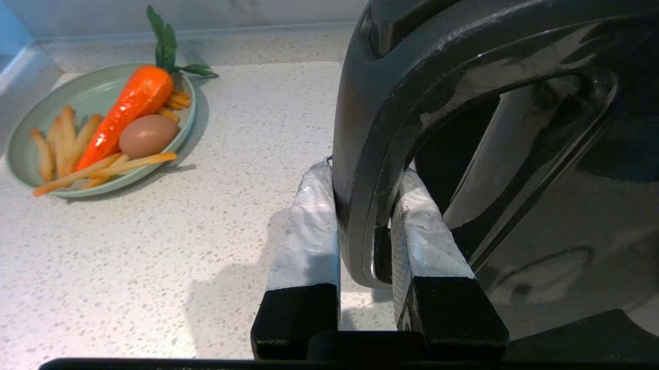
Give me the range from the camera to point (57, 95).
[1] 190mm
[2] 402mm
2

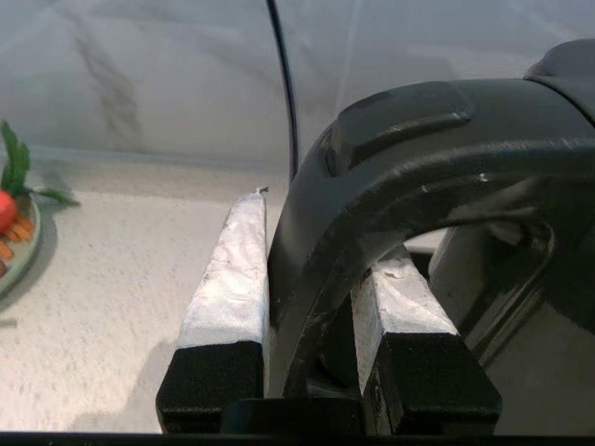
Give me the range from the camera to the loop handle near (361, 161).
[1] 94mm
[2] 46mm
1

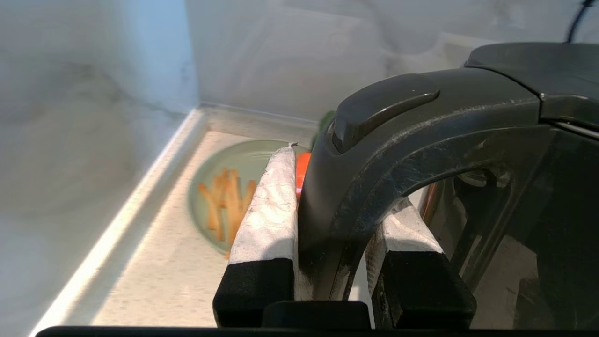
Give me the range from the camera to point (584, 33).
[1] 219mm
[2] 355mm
2

